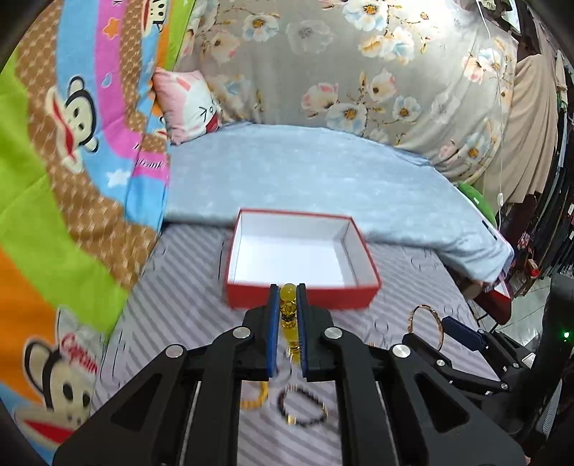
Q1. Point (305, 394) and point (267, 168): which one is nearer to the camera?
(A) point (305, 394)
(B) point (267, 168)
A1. A

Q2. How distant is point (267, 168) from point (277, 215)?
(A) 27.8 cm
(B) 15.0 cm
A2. A

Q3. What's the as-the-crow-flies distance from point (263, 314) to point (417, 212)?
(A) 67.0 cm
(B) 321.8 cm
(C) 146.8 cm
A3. A

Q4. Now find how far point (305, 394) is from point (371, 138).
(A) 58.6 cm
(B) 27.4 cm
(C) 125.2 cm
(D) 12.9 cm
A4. C

